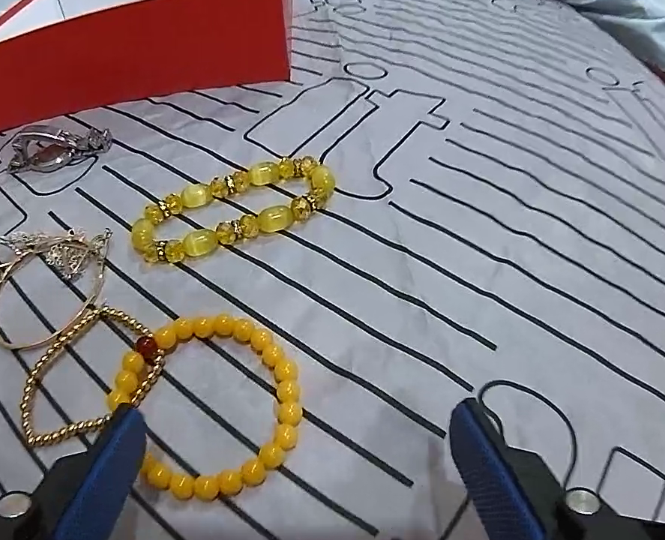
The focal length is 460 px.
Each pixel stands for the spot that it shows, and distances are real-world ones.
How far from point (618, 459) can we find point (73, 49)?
0.326 meters

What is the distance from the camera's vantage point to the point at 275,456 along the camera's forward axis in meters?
0.127

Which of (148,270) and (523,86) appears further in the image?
(523,86)

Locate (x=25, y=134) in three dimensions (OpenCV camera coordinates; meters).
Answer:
(-0.172, -0.079, 0.214)

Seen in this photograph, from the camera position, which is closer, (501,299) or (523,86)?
(501,299)

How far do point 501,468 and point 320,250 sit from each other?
115 mm

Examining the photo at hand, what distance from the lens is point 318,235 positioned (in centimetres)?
18.6

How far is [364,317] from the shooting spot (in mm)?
162

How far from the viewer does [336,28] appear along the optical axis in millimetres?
309

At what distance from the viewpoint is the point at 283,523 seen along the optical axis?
11.8 centimetres

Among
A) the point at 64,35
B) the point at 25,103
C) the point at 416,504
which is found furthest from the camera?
the point at 25,103

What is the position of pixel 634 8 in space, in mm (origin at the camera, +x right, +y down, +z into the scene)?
(352, -301, 387)

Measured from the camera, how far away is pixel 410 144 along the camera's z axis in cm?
22.1

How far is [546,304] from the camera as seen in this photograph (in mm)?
163

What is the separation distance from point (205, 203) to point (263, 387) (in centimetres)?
9.3

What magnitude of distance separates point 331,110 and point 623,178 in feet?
0.526

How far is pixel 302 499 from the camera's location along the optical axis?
123 millimetres

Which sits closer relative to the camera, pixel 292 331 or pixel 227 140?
pixel 292 331

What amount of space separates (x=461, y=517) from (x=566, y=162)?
7.03 inches

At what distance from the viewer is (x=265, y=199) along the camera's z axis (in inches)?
7.92

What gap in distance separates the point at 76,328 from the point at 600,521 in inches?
6.84

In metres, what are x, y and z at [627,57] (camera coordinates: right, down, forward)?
(0.260, -0.186, 0.314)

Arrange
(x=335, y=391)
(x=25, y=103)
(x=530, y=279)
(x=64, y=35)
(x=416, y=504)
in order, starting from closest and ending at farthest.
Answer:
1. (x=416, y=504)
2. (x=335, y=391)
3. (x=530, y=279)
4. (x=64, y=35)
5. (x=25, y=103)
